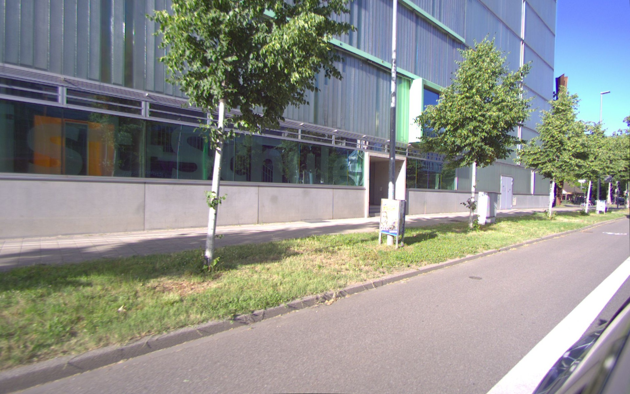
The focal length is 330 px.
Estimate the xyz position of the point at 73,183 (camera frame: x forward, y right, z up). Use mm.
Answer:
(8229, -6012, 232)

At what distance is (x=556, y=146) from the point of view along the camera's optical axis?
18082mm

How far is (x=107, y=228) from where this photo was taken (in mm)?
8716

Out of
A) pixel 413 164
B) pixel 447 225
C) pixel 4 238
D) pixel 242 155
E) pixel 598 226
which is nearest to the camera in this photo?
pixel 4 238

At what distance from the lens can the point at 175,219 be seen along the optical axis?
9852 mm

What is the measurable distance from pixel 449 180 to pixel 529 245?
38.2ft

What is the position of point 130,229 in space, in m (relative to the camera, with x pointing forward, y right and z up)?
(9.07, -5.03, -0.98)

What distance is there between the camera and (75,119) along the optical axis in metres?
8.38

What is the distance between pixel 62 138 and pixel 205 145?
367 centimetres

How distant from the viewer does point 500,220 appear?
15.4 m

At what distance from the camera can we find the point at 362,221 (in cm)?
1313

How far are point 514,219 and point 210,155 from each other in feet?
48.5

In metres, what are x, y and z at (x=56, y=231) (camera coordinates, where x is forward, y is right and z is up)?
(8.04, -6.27, -0.91)

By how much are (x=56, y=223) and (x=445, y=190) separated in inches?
756

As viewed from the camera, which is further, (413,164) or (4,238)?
(413,164)

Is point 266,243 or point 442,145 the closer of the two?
point 266,243

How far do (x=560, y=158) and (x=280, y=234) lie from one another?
696 inches

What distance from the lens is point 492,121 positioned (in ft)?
35.1

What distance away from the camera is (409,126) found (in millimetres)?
17716

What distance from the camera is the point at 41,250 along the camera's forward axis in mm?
6364

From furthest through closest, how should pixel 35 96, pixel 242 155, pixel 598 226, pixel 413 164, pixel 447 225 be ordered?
pixel 242 155
pixel 413 164
pixel 598 226
pixel 447 225
pixel 35 96

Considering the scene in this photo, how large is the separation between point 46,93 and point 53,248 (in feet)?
13.2
